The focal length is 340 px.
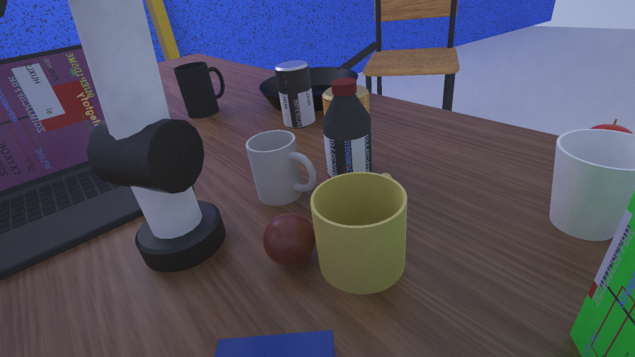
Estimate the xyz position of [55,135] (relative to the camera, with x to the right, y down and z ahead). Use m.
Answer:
(-0.463, -0.076, 0.603)

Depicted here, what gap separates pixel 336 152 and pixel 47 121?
0.532 metres

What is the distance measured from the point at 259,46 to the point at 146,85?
262.0cm

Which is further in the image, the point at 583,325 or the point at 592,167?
the point at 592,167

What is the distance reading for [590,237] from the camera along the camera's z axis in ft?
1.164

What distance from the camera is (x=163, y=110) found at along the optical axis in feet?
1.098

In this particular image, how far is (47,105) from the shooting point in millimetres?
601

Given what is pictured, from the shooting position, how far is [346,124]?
40.3 cm

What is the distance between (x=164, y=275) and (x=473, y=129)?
1.766ft

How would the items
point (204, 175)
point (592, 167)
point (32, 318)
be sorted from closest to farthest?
1. point (592, 167)
2. point (32, 318)
3. point (204, 175)

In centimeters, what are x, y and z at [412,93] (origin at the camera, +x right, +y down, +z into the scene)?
(72.7, -65.1, 262.4)

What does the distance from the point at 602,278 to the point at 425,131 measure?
416 millimetres

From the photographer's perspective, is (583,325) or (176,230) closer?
(583,325)

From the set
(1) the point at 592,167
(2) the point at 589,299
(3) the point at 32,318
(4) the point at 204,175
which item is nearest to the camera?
(2) the point at 589,299

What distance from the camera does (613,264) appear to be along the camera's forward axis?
0.729ft

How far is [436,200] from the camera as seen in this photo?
44.3 centimetres

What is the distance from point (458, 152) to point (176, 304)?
0.450 metres

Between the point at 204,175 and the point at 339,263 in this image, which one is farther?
the point at 204,175

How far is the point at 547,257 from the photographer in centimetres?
34.5

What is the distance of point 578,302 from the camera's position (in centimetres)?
29.9

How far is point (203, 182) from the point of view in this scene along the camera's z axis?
0.552 meters

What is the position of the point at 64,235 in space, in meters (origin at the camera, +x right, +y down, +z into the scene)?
(-0.334, 0.075, 0.449)

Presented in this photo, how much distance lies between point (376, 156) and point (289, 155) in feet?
0.580
